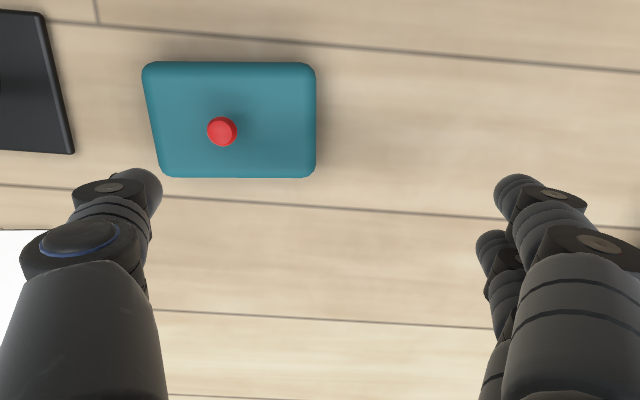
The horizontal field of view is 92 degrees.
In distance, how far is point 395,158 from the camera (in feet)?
0.923

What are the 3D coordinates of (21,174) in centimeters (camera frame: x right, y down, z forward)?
(-27.5, -2.3, 28.6)

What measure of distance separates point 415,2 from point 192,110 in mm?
186

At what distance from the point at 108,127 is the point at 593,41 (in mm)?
406

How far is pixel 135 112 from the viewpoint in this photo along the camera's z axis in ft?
0.869

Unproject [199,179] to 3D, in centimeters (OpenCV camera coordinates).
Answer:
(-11.2, -1.9, 28.8)

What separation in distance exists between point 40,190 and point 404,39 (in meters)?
0.353

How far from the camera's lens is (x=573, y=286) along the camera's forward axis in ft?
0.214

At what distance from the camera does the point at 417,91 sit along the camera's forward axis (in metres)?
0.259

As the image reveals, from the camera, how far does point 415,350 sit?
37.4 cm

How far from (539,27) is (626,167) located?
159 millimetres

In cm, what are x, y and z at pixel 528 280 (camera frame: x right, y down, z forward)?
(5.3, 2.1, 7.9)

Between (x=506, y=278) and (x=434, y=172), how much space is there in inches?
6.96

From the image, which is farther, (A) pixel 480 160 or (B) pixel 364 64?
(A) pixel 480 160

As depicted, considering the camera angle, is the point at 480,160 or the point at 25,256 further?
the point at 480,160

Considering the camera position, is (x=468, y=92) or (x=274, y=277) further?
(x=274, y=277)

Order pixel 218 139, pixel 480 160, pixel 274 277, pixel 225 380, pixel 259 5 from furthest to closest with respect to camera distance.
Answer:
pixel 225 380, pixel 274 277, pixel 480 160, pixel 259 5, pixel 218 139

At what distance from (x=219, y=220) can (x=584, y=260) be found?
0.282 meters

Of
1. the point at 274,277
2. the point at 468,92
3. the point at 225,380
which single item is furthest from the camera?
the point at 225,380

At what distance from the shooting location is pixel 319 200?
0.297 meters

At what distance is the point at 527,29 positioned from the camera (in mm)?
242

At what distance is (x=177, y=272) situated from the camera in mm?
329

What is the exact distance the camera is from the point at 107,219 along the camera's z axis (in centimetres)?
9.8
